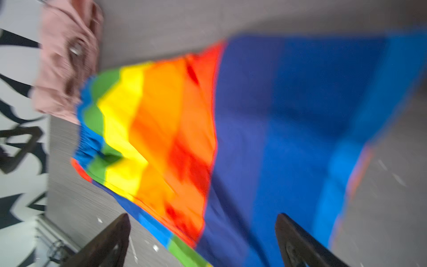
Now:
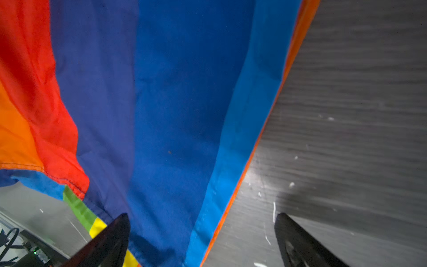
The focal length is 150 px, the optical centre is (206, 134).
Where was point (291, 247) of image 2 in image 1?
on the gripper
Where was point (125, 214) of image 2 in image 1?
on the gripper
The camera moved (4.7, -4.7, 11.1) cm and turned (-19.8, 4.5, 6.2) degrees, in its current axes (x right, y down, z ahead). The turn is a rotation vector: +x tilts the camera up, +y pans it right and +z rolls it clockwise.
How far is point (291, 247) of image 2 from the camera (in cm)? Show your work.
In image 1: it moves with the camera, so can't triangulate
Depth by eye: about 7.9 cm
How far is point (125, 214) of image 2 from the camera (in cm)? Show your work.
In image 1: it moves with the camera, so can't triangulate
Depth by eye: about 8.8 cm
